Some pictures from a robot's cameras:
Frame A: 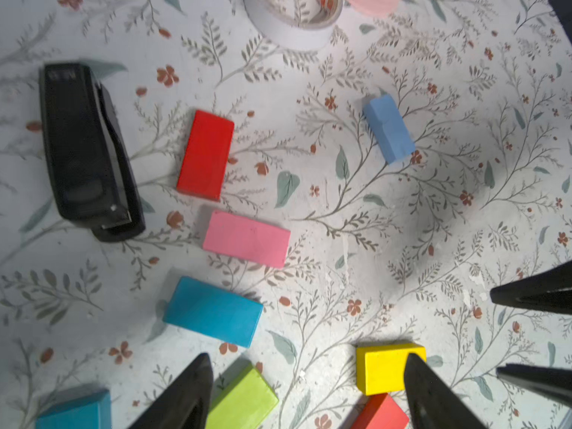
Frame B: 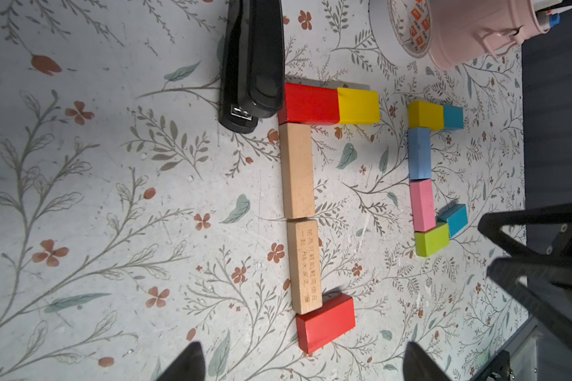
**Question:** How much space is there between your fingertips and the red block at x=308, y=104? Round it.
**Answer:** 7 in.

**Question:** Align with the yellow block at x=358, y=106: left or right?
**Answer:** Right.

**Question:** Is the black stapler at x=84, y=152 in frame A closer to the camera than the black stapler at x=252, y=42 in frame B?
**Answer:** Yes.

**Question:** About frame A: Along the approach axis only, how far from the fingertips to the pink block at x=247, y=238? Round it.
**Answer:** 4 in.

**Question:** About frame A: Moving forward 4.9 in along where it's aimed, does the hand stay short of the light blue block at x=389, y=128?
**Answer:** Yes.

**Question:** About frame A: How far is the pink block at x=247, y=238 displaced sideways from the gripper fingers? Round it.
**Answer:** 2 in left.

